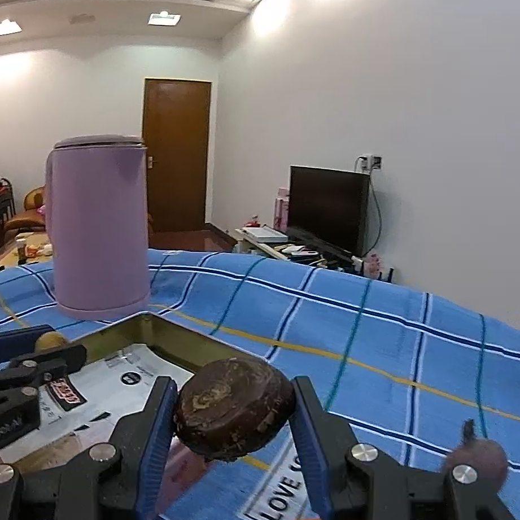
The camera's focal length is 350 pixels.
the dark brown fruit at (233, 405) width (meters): 0.04
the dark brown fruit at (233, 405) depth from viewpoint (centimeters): 10
